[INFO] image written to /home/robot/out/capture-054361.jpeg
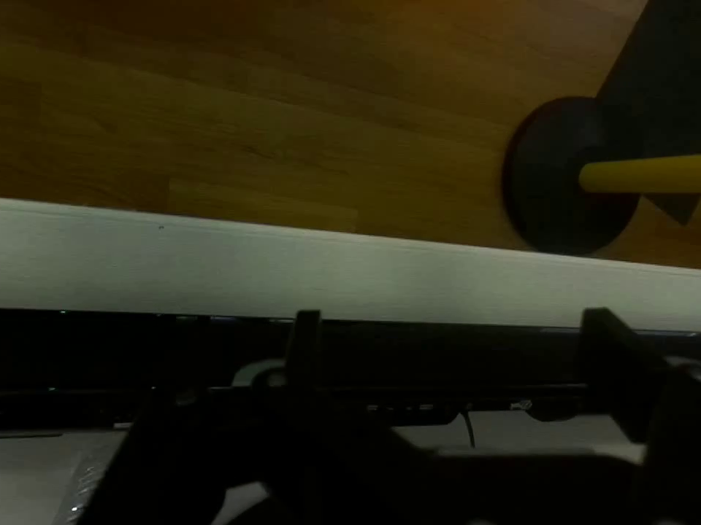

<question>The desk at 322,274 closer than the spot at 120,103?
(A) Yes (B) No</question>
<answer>(A)</answer>
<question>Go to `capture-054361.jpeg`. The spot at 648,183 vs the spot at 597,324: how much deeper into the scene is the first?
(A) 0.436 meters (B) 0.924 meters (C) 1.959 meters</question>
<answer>(B)</answer>
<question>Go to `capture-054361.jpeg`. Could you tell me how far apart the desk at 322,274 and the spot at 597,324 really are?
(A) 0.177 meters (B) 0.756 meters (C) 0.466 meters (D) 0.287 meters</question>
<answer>(D)</answer>
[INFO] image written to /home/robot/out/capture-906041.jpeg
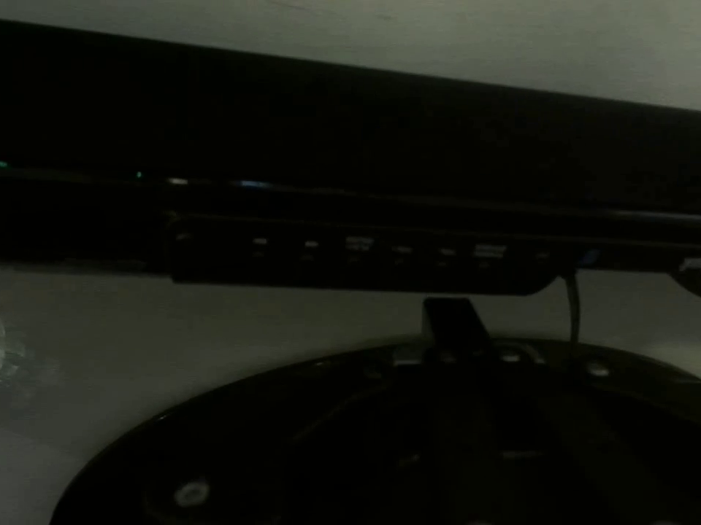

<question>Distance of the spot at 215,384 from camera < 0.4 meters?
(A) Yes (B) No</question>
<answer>(A)</answer>
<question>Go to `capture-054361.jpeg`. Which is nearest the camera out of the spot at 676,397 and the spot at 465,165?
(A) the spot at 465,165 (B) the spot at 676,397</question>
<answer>(B)</answer>
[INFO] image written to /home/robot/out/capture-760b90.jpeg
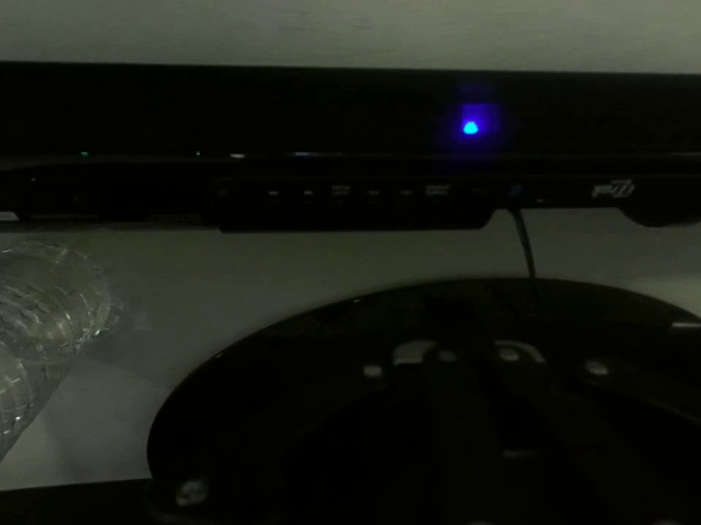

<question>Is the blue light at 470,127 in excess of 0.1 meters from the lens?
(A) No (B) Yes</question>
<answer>(B)</answer>
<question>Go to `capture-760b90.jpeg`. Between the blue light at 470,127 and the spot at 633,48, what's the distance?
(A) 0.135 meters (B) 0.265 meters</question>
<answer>(A)</answer>
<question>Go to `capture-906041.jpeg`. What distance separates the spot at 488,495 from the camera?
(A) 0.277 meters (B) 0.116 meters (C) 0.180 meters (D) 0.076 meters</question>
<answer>(D)</answer>
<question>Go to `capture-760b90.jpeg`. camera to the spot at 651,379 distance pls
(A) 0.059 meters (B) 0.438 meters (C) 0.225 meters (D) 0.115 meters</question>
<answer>(D)</answer>
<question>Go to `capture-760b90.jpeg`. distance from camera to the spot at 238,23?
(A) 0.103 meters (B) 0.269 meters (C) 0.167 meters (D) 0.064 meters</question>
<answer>(B)</answer>
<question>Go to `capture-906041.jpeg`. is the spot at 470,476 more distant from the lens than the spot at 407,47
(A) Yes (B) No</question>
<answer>(B)</answer>
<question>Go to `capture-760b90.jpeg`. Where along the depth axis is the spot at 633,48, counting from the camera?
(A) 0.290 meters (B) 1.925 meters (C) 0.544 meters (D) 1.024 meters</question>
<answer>(A)</answer>
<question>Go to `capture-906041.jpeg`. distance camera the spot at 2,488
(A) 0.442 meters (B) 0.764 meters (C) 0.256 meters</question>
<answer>(C)</answer>
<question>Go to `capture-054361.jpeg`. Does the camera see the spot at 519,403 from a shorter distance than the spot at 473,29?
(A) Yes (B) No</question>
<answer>(A)</answer>
